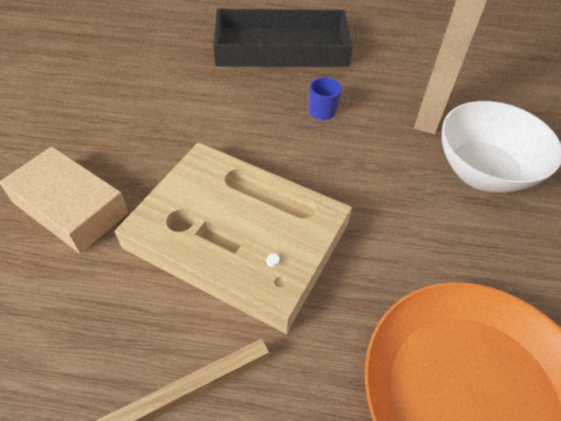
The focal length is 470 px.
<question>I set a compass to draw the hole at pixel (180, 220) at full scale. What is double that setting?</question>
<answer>around 31 mm</answer>
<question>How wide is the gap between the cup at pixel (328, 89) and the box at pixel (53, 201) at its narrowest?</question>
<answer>around 286 mm</answer>
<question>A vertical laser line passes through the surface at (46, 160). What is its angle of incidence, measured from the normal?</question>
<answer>around 0°</answer>
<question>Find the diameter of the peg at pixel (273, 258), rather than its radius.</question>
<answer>around 12 mm</answer>
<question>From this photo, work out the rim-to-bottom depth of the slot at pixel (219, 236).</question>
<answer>around 16 mm</answer>
